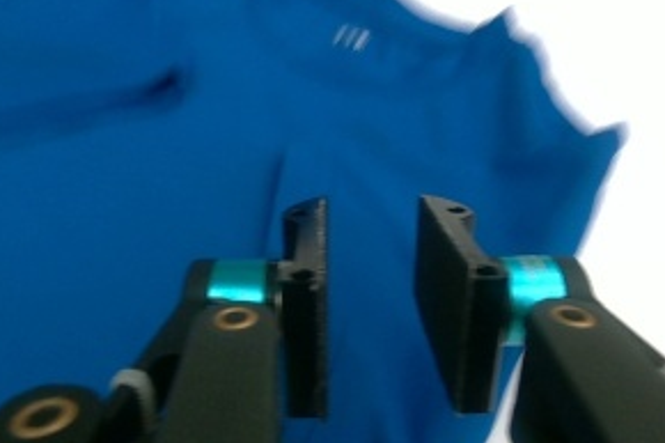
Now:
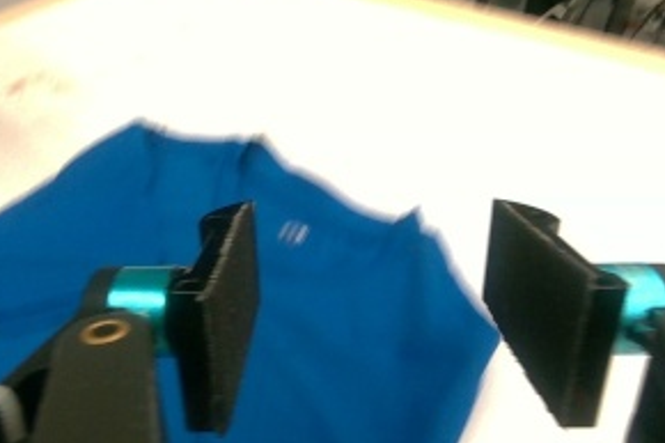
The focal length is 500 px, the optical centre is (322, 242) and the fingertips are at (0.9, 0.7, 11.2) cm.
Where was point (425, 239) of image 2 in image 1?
[518, 46]
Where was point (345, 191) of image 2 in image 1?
out of view
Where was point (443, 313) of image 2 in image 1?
[542, 130]
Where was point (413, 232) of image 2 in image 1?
[503, 38]
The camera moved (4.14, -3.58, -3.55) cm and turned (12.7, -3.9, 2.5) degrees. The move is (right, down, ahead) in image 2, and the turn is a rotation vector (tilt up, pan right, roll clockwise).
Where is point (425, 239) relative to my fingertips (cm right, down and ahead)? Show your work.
In image 1: (518, 46)
Lens distortion: small
Corrected for the turn = (518, 46) rotated by (-12.7, 3.9, -2.5) degrees = (539, 153)
Shift in x = 539 − 425 = 114 px
Pixels from centre = 539 − 322 = 217 px
Depth = (focal length × move right − pixels from centre × move ahead) / shift = (500 × 4.14 − 217 × (-3.55)) / 114 = (2070 − (-770.35)) / 114 = 2840.35 / 114 = 24.9 cm
Right of the camera = (x − centre x) × depth / focal length = (425 − 322) × 24.9 / 500 = 5.1 cm
Down from the camera = (y − centre y) × depth / focal length = (239 − 242) × 24.9 / 500 = -0.1 cm
From the fingertips = (right, down, depth) − fingertips = (5.1, -0.1, 24.9) − (0.9, 0.7, 11.2) = (4.2, -0.8, 13.7) cm
Between the fingers? no
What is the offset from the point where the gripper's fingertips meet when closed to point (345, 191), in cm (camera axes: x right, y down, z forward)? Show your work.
In image 1: out of view, so can't triangulate
Depth ≈ 29.7 cm
Right of the camera = (x − centre x) × depth / focal length = (345 − 322) × 29.7 / 500 = 1.4 cm
Down from the camera = (y − centre y) × depth / focal length = (191 − 242) × 29.7 / 500 = -3.0 cm
From the fingertips = (right, down, depth) − fingertips = (1.4, -3.0, 29.7) − (0.9, 0.7, 11.2) = (0.5, -3.7, 18.5) cm
Between the fingers? no
